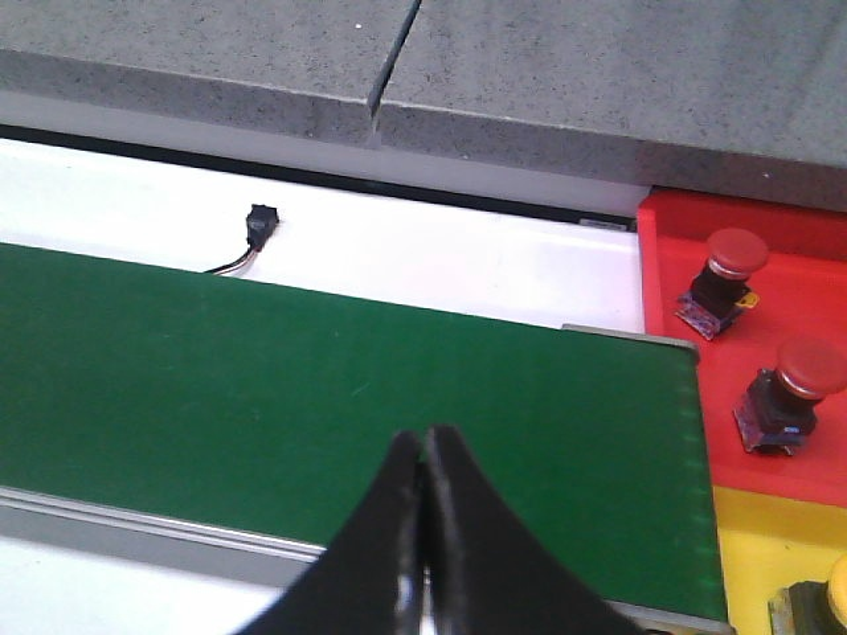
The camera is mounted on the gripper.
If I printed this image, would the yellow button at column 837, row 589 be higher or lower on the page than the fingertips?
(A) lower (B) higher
(A)
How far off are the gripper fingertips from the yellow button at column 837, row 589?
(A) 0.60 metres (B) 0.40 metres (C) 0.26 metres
(C)
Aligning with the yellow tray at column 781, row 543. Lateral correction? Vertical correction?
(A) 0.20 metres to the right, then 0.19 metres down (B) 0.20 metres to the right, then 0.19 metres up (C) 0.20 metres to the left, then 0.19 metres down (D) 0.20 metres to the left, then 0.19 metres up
(A)
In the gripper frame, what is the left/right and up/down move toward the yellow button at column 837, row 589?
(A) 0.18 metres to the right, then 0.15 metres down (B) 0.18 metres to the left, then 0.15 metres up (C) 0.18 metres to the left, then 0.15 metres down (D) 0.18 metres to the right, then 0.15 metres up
(A)
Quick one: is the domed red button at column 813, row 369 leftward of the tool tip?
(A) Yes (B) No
(B)
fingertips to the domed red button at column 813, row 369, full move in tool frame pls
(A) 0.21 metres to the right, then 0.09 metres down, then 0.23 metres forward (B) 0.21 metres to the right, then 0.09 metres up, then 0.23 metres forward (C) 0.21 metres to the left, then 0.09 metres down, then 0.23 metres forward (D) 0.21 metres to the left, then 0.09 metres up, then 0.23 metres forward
(A)
